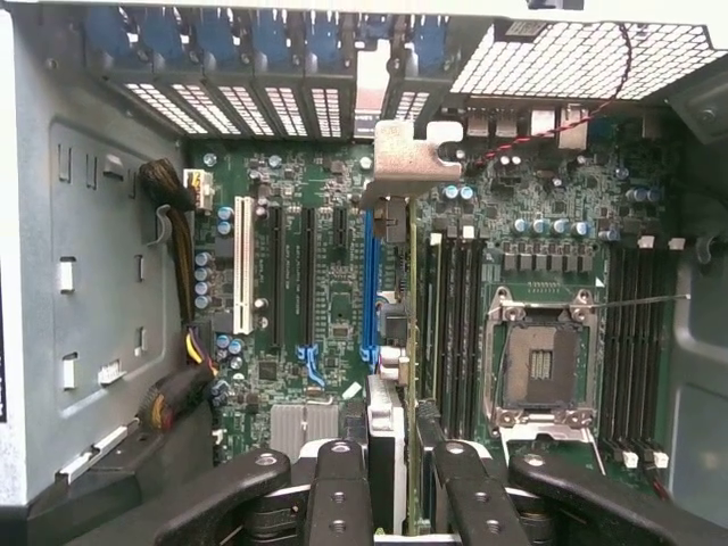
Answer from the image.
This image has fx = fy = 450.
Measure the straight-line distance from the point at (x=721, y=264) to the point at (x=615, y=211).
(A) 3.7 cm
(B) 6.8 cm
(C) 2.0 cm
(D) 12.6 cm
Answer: B
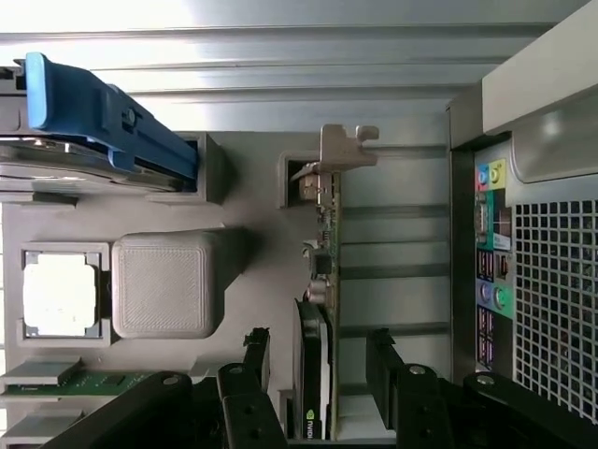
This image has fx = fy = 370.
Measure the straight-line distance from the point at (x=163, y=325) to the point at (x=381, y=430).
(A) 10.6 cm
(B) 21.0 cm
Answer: B
